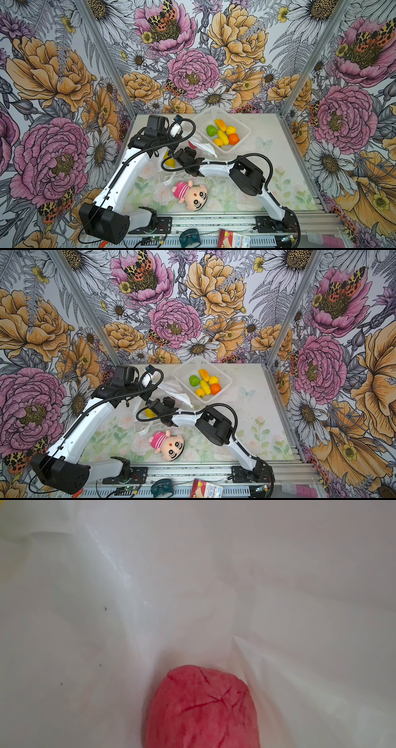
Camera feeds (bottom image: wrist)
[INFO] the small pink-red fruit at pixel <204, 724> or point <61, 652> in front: point <61, 652>
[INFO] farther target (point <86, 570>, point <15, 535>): point <86, 570>
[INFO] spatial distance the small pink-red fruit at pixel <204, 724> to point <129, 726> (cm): 4.8
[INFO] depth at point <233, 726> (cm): 15.8
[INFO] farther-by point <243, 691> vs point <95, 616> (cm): 2.8
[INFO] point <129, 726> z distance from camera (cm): 16.4
